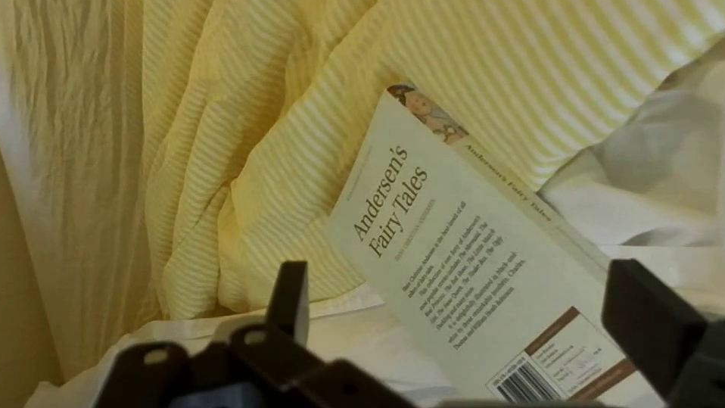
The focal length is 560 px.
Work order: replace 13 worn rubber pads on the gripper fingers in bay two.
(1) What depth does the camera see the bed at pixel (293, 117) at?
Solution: ~0.382 meters
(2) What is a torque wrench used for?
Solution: A torque wrench is used to tighten a bolt or nut to a specific torque.
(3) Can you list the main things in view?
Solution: A book, striped yellow fabric, white fabric and black gripper fingers.
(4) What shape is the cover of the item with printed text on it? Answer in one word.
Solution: Rectangular
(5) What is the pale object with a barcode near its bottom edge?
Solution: It is a paperback book lying with its back cover facing up.
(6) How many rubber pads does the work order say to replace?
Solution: The work order says to replace 13 rubber pads.
